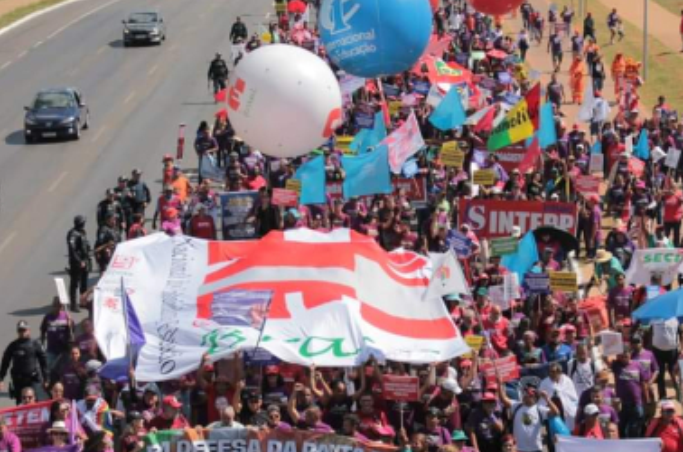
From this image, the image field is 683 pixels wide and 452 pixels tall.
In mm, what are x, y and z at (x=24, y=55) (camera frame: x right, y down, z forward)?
(-12583, -6782, 60667)

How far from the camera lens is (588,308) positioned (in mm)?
20489

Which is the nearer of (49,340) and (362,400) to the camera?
(362,400)

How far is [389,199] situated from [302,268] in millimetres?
6126

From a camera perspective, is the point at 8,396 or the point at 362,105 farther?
the point at 362,105

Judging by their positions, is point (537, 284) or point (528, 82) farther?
point (528, 82)

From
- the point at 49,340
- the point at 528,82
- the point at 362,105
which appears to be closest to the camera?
the point at 49,340

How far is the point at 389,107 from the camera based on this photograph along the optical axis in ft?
112

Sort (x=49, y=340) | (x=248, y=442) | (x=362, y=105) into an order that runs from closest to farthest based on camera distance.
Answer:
(x=248, y=442) → (x=49, y=340) → (x=362, y=105)

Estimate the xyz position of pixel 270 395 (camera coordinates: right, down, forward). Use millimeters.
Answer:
(-795, 1884, 16882)

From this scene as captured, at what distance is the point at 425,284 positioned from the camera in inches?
763

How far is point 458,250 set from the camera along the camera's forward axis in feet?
71.7

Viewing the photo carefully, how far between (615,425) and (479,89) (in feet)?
64.8

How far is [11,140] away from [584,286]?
2232cm

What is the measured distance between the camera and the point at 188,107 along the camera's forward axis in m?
47.1

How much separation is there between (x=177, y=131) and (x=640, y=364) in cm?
2699

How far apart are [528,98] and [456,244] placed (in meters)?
7.99

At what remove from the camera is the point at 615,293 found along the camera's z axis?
69.9 ft

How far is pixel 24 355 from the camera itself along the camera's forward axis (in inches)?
745

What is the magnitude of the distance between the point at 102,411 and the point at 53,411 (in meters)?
0.65

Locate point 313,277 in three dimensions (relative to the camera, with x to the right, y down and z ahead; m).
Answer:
(-0.35, 0.64, 18.89)

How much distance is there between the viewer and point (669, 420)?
1548 cm

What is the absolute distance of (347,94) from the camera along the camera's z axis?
3236 cm
